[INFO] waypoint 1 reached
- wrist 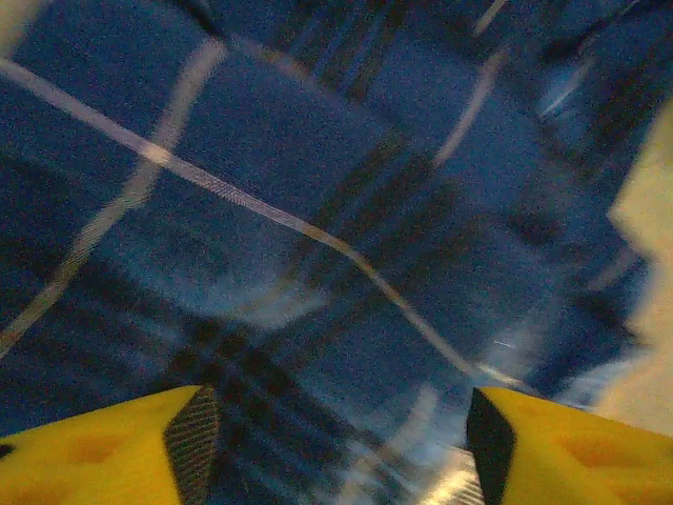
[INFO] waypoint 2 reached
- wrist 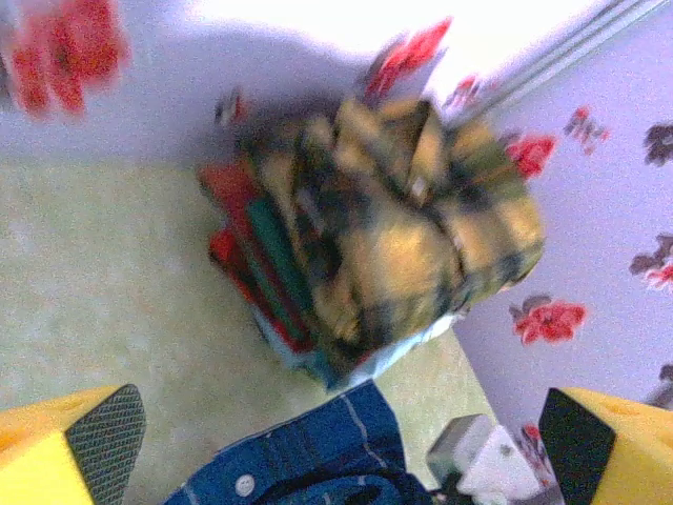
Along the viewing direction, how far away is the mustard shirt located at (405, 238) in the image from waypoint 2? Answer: approximately 13.4 inches
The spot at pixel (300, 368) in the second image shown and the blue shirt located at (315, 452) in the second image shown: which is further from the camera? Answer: the spot at pixel (300, 368) in the second image shown
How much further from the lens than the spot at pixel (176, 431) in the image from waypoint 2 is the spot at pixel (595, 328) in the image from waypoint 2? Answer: approximately 12.7 inches
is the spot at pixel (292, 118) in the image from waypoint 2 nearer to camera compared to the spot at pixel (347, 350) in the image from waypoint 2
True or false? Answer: false
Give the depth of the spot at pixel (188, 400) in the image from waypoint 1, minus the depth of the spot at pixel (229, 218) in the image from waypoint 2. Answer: -10.9 inches
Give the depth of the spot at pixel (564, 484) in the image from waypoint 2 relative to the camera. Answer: approximately 3.3 inches
